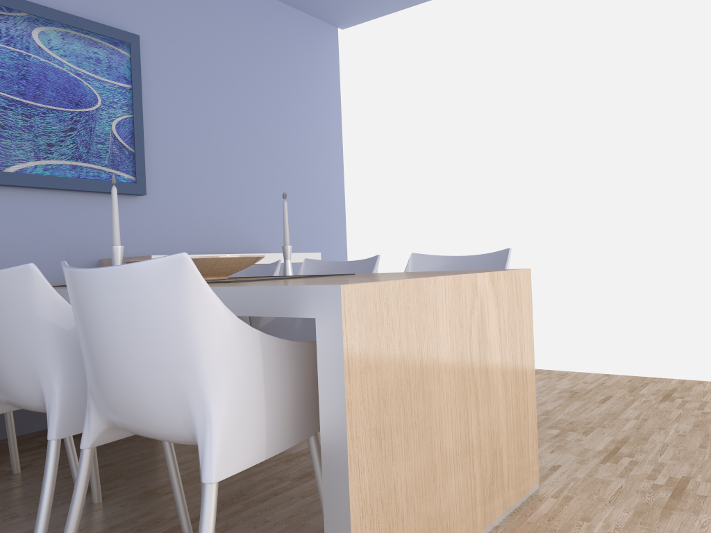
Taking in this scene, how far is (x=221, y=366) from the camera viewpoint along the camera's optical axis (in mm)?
1167

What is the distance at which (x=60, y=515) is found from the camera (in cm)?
195

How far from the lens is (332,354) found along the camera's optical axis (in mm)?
1223

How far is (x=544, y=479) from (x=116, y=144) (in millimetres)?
2690

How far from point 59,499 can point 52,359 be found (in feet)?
2.82

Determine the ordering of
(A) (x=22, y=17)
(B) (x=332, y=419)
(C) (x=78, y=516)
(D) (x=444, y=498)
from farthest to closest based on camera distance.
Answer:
(A) (x=22, y=17) → (D) (x=444, y=498) → (C) (x=78, y=516) → (B) (x=332, y=419)

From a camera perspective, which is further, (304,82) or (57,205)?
(304,82)

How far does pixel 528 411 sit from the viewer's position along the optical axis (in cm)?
195

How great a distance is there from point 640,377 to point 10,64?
380 cm

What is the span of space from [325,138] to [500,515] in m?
3.62

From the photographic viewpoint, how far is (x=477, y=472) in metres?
1.65

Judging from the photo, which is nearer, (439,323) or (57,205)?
(439,323)

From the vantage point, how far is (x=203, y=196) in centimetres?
389

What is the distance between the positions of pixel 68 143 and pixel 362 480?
2608mm

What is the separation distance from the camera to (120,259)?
1887 mm

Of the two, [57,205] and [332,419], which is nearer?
[332,419]

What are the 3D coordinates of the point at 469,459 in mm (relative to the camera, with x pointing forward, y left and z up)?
(1622, -301, -508)

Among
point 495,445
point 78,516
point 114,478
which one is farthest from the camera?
point 114,478

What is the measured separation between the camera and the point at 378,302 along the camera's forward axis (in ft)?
4.29

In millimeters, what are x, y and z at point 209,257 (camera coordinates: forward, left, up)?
(2026, 481, 29)

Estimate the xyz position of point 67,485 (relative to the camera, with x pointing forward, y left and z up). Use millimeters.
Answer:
(2224, 1042, -791)

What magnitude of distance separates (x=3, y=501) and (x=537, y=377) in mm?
2926

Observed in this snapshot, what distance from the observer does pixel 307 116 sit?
4.72 metres
